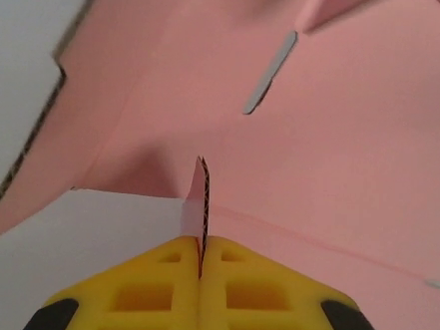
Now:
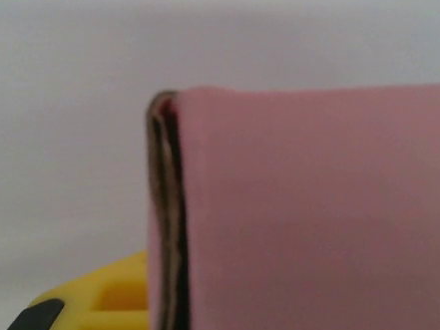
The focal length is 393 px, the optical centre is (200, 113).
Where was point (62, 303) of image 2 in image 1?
on the gripper
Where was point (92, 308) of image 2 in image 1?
on the gripper
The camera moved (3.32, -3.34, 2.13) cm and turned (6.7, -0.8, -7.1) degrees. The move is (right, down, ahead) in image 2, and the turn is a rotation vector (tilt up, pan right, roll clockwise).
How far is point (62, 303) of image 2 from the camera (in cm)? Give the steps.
Match in image 1: it moves with the camera, so can't triangulate
Depth: about 6.2 cm
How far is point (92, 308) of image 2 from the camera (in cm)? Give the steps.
Match in image 1: it moves with the camera, so can't triangulate
Depth: about 6.1 cm
